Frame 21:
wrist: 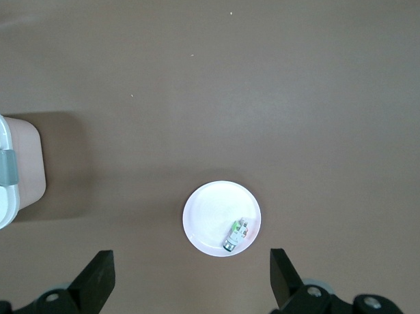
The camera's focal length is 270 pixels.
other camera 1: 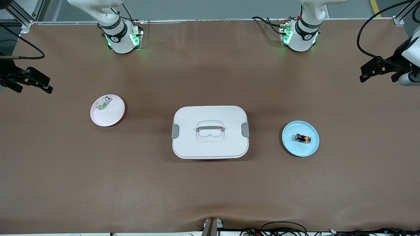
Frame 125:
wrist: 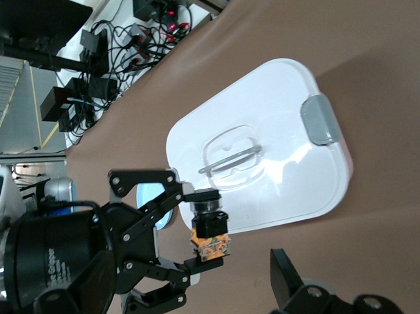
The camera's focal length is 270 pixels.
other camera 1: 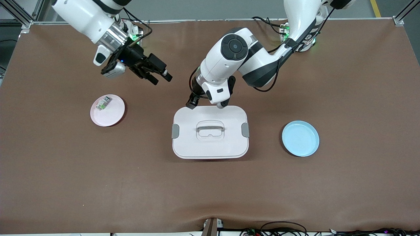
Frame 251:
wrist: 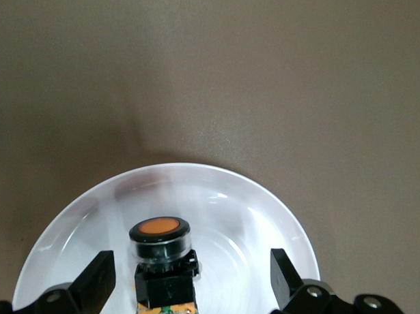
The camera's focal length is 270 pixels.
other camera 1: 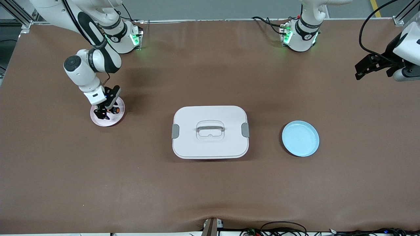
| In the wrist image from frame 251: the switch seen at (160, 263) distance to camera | 141 mm |
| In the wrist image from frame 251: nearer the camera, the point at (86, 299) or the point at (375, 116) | the point at (86, 299) |
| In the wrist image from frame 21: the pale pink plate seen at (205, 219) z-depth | 631 mm |
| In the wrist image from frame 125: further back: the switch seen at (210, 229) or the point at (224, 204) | the point at (224, 204) |
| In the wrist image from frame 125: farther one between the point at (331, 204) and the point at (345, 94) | the point at (345, 94) |
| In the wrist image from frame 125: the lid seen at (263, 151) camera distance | 403 mm |
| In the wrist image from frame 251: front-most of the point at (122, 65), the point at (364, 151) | the point at (122, 65) |
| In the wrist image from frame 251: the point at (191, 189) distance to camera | 164 mm |
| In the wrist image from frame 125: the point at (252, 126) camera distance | 416 mm |
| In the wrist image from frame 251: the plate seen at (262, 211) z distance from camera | 170 mm |
